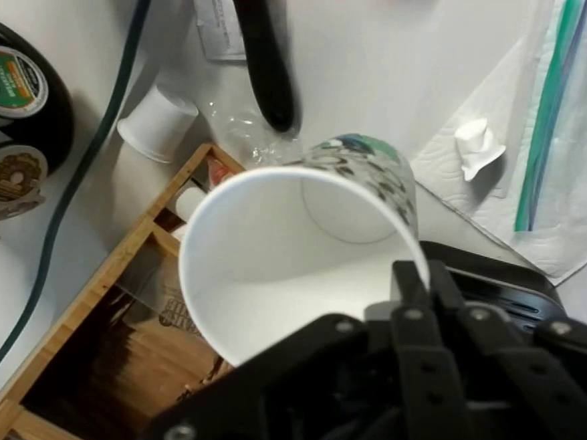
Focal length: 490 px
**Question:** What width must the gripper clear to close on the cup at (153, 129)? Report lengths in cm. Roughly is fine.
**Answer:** 5

